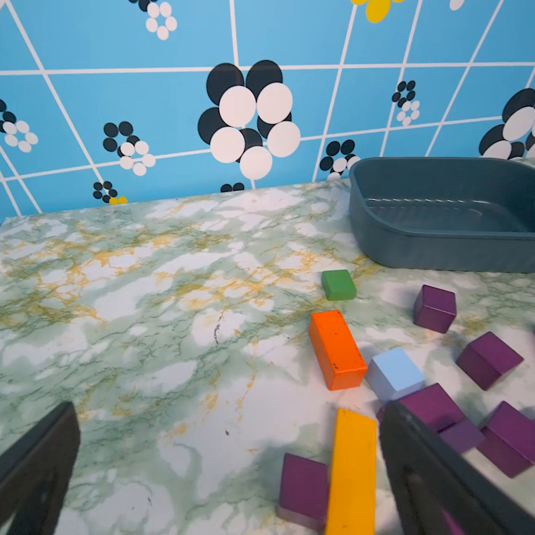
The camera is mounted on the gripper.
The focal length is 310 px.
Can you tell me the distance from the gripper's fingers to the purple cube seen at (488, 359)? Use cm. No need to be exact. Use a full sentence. The Euclidean distance from the gripper fingertips to the purple cube seen at (488, 359) is 28 cm.
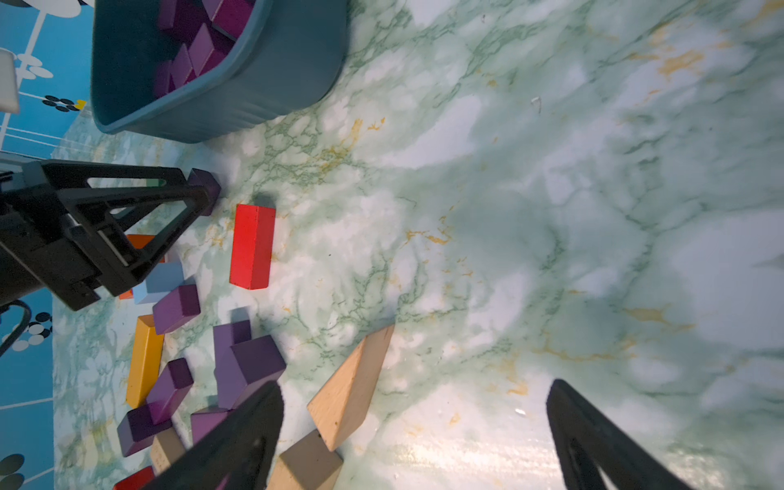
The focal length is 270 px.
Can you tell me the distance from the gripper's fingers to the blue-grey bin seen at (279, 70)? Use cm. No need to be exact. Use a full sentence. The Euclidean distance from the gripper fingertips to the blue-grey bin seen at (279, 70) is 17 cm.
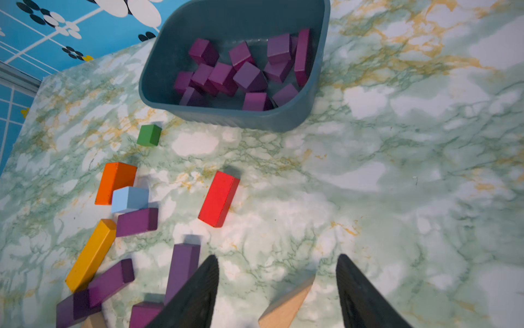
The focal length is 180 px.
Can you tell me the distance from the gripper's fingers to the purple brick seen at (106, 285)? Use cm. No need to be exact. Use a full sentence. The Euclidean distance from the gripper fingertips to the purple brick seen at (106, 285) is 28 cm.
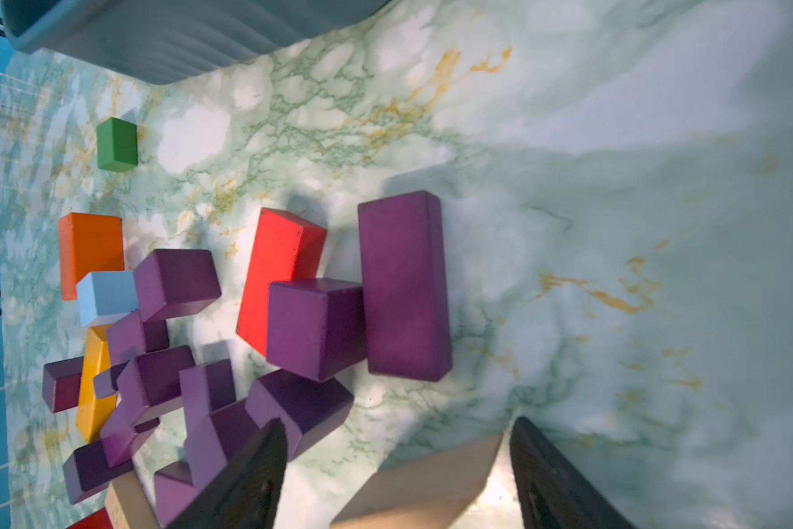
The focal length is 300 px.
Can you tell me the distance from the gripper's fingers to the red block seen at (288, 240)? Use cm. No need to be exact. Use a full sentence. The Euclidean distance from the gripper fingertips to the red block seen at (288, 240) is 8 cm.
